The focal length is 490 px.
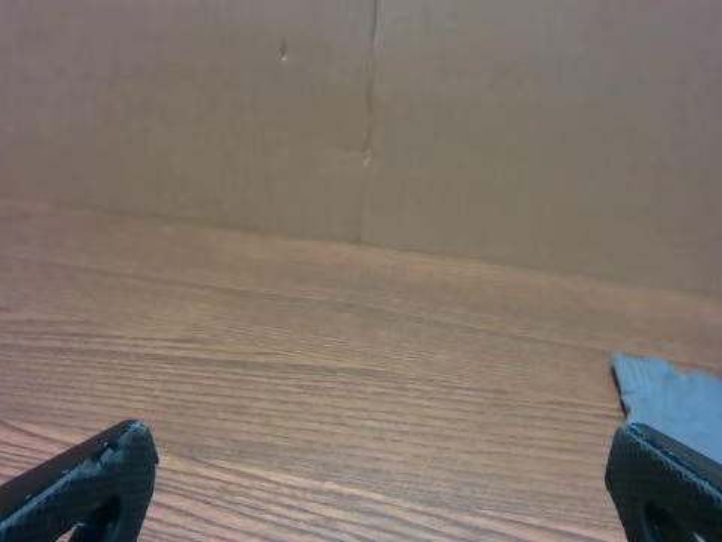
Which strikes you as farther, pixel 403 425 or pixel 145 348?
pixel 145 348

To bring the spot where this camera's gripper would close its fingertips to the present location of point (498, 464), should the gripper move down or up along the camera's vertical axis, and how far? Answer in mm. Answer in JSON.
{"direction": "down", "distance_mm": 97}

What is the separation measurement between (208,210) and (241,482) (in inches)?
17.18

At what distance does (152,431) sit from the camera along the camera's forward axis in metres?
0.337

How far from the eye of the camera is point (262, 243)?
0.627 metres

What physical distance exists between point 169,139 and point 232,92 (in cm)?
10.9

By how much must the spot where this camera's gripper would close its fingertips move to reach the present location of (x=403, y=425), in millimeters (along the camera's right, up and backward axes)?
(28, -78, -260)

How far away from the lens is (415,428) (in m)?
0.353

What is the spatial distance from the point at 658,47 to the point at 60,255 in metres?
0.681

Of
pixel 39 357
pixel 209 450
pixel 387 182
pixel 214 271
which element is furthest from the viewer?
pixel 387 182

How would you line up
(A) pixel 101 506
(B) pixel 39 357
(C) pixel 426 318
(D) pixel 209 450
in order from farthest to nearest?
(C) pixel 426 318
(B) pixel 39 357
(D) pixel 209 450
(A) pixel 101 506

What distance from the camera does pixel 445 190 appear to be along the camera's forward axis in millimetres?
592

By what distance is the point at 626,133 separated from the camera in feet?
1.724

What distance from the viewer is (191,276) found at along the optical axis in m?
0.536

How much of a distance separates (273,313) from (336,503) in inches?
8.74

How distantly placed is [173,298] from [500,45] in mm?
428

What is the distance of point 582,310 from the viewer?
52.2 centimetres

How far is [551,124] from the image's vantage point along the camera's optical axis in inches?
21.09

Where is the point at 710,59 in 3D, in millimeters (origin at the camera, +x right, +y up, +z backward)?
(358, 217, -480)

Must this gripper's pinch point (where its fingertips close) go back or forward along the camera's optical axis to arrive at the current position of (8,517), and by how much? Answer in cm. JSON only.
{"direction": "back", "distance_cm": 3.4}

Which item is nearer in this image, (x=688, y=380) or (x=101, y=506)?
(x=101, y=506)

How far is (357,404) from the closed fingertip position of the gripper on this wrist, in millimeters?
285

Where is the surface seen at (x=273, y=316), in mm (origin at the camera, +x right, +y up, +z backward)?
(-84, -44, -475)

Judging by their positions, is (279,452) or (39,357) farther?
(39,357)

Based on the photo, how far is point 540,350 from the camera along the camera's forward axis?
1.482ft

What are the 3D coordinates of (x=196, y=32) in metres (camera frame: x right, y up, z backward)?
(-0.187, 0.271, -0.558)

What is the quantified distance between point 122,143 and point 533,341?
55.6 cm
